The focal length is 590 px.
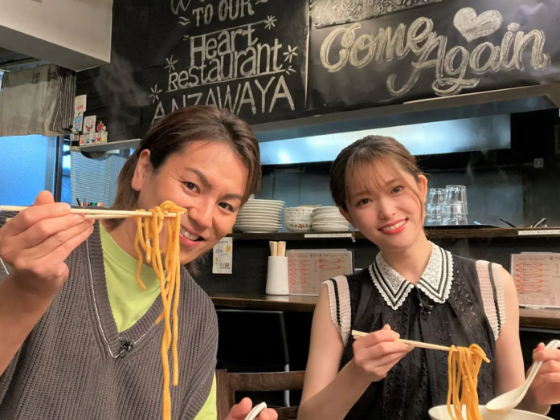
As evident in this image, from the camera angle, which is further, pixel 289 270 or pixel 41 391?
pixel 289 270

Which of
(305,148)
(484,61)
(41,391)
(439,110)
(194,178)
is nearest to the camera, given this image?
(41,391)

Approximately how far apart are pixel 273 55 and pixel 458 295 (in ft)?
7.28

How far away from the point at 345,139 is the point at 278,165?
0.52 metres

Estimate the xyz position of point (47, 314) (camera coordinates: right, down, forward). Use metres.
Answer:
(-0.42, 0.19, 1.06)

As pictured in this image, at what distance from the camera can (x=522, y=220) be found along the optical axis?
3638mm

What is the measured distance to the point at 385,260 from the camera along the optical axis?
5.75 feet

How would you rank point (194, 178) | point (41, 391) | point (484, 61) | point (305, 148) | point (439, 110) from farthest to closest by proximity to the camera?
point (305, 148) → point (439, 110) → point (484, 61) → point (194, 178) → point (41, 391)

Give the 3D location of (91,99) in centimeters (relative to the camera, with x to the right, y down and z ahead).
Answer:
(-139, -81, 432)

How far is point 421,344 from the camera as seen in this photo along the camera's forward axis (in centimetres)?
118

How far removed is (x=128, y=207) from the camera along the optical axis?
4.53ft

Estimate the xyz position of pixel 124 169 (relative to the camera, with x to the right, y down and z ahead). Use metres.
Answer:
(-0.38, -0.10, 1.44)

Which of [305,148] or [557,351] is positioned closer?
[557,351]

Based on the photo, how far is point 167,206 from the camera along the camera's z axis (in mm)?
1041

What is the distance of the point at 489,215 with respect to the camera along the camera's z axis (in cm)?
372

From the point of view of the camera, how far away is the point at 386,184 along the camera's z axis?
5.50ft

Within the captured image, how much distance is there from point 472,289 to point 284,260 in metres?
1.86

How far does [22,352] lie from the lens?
1.03 meters

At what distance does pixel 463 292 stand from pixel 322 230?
173 cm

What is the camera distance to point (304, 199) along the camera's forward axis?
13.7 ft

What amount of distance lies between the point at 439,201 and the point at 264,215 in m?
1.01

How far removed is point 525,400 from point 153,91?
126 inches
